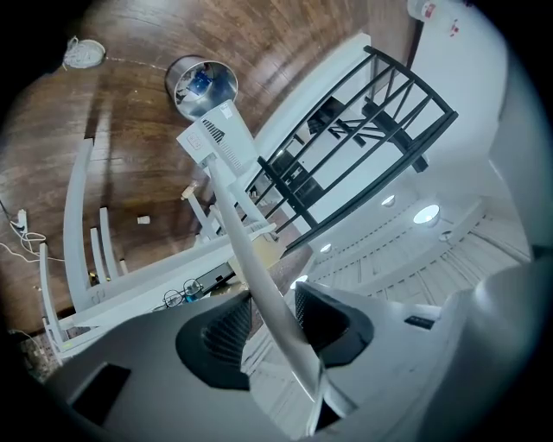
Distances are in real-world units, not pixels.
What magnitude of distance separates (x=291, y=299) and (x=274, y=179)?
381.3 centimetres

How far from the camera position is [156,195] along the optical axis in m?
0.82

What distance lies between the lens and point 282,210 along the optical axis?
7050mm

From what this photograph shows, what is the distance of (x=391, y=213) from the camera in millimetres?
4092

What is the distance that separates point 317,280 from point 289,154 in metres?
5.88

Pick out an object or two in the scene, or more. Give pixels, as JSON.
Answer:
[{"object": "trash can", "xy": [200, 85]}, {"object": "dustpan", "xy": [216, 142]}]

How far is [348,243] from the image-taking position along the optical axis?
17.351ft

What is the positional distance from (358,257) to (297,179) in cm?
441.5

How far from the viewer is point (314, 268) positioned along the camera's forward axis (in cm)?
551.2

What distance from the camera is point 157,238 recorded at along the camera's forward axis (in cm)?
123.8

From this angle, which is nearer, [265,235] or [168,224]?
[265,235]

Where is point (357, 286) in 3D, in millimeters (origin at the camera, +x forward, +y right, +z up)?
(2431, 1833, -1519)

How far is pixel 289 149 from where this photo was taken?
5995 millimetres

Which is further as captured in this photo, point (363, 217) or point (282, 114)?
point (363, 217)

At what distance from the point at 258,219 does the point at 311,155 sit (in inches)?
222.99

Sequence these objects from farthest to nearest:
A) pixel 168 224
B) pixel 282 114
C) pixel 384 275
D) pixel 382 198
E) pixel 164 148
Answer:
1. pixel 382 198
2. pixel 384 275
3. pixel 168 224
4. pixel 282 114
5. pixel 164 148

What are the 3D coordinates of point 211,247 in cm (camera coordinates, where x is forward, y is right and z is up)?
(43.0, -22.9, -10.3)

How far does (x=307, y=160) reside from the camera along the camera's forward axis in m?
5.52
